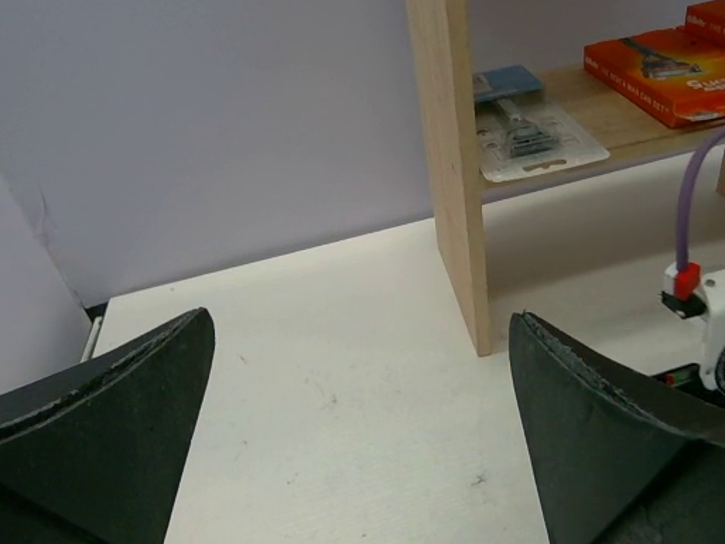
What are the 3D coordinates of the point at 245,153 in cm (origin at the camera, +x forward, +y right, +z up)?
(69.8, -14.7, 14.9)

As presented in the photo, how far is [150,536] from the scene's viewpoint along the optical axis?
113 mm

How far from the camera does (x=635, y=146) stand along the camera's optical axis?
0.449 meters

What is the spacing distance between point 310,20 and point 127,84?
218 mm

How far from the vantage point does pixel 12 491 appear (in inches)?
2.83

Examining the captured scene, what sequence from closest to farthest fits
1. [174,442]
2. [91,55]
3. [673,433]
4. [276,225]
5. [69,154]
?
1. [673,433]
2. [174,442]
3. [91,55]
4. [69,154]
5. [276,225]

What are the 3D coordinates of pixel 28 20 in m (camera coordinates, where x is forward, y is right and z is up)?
(0.574, -0.345, 0.261)

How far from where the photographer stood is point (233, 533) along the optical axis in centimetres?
48.2

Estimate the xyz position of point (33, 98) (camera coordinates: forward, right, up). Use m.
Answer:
(0.620, -0.367, 0.194)

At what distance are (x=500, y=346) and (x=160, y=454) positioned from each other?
0.508m

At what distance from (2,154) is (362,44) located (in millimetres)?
440

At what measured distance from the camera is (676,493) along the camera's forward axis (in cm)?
6.5

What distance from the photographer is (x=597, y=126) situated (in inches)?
19.00

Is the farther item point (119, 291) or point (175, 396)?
point (119, 291)

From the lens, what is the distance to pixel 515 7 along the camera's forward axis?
63.3 centimetres

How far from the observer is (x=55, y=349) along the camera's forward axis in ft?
2.306

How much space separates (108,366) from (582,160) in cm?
42.1

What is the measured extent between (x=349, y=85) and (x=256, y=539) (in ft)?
1.624

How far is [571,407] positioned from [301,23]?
608mm

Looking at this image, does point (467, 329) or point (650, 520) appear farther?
point (467, 329)

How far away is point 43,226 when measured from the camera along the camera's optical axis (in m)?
0.713

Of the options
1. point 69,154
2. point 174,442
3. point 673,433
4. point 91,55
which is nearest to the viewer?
point 673,433

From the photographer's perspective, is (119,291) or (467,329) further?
(119,291)
